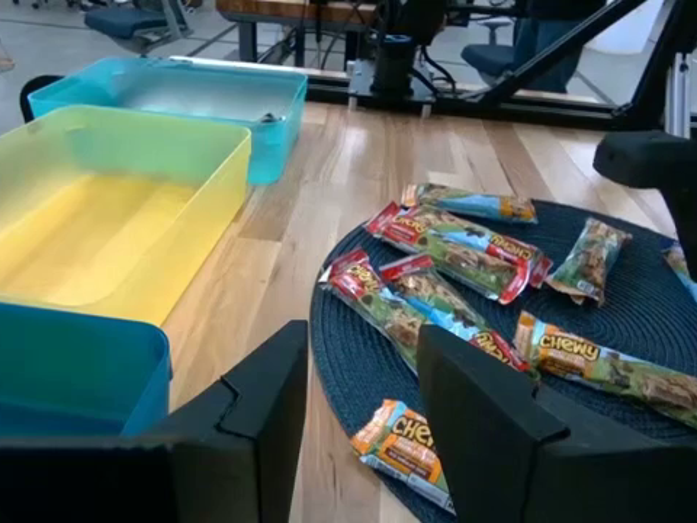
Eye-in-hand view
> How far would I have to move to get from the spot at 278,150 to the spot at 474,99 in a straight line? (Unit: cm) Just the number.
37.1
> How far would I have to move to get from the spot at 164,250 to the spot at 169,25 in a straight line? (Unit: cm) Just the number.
336.2
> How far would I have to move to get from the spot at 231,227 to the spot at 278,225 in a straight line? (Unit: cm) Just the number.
4.2
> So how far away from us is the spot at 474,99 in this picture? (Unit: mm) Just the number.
707
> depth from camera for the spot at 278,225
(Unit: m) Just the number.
0.435
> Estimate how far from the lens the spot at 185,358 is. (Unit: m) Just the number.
0.299
